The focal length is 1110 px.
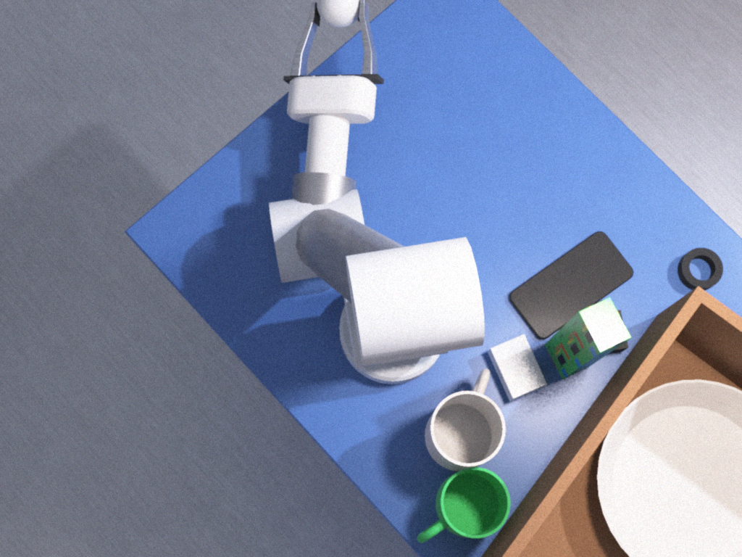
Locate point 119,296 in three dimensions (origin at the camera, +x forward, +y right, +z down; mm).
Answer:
(2114, -478, 34)

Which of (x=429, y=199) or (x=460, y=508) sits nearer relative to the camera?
(x=460, y=508)

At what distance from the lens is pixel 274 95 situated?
2207 mm

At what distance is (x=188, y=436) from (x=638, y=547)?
3.286ft

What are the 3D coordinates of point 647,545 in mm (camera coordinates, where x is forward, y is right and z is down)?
(1311, 325, 314)

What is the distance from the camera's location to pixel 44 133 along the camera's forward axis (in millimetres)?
2184

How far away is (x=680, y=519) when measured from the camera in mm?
1318

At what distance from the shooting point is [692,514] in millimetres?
1319

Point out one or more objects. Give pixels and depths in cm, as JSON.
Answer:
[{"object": "box", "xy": [517, 368], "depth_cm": 133.2}, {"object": "mug", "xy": [470, 505], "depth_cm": 132.1}]

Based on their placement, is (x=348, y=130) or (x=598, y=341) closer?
(x=598, y=341)

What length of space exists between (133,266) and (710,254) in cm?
115.1

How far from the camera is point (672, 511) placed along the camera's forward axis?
132.0cm

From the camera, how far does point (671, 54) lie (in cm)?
223.7

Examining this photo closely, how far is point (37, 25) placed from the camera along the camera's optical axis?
2.233 metres

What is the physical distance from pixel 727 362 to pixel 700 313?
0.107 metres

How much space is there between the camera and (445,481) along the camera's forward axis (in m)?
1.288

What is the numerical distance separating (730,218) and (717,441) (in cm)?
92.6

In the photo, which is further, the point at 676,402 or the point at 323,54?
the point at 323,54
